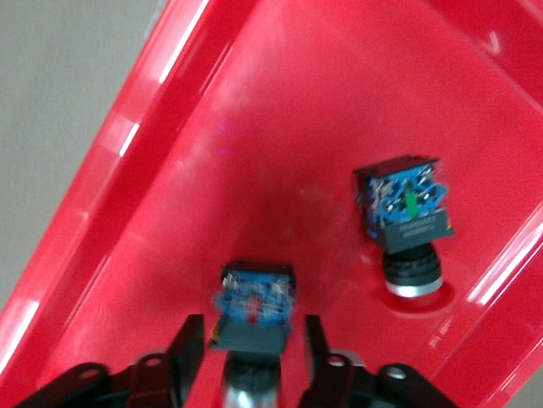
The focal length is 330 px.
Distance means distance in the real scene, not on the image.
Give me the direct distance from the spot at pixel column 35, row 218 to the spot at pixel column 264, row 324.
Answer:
About 12.5 cm.
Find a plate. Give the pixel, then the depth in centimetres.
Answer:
I can't find the plate in this picture.
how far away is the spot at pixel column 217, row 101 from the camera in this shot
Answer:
About 16.0 cm.
